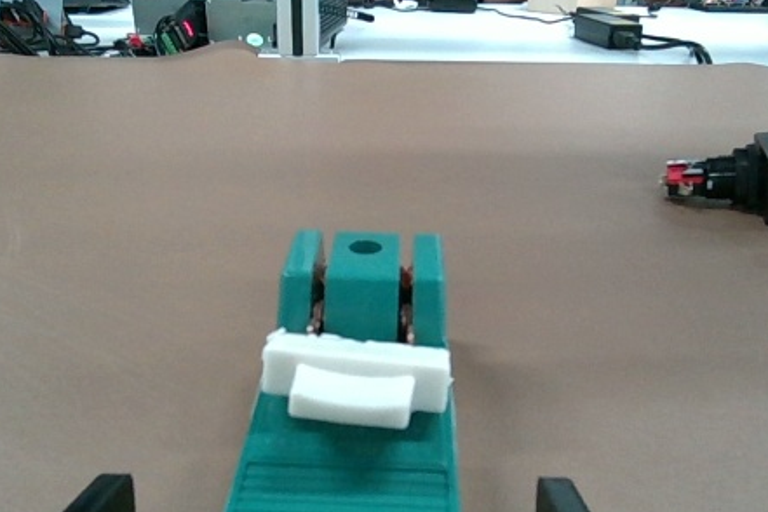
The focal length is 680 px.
Input: If someone viewed this photo upside down, would the white lever look higher than the load switch to them?
Output: No.
Input: After turning the picture upside down, would the white lever end up nearer the top edge than the load switch?
Output: No.
